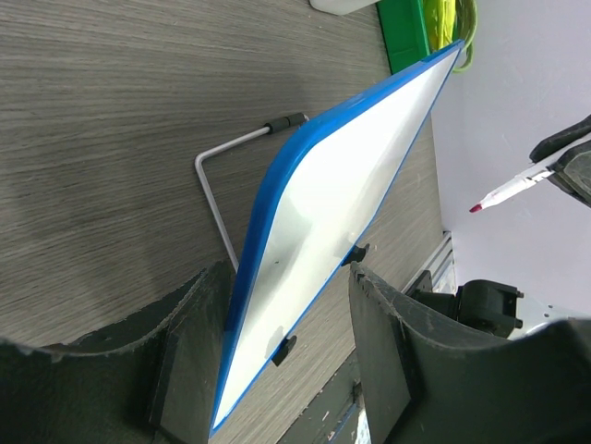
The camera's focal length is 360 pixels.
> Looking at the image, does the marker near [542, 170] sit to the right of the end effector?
yes
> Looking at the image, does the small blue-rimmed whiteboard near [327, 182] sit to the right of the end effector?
yes
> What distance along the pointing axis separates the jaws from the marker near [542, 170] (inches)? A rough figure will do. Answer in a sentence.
Measured along the approach axis, the fingertips are short of the marker near [542, 170] by 3 in.
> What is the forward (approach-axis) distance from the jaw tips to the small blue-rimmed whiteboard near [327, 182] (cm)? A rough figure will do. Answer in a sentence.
To be level with the small blue-rimmed whiteboard near [327, 182], the gripper must still advance 2 cm.
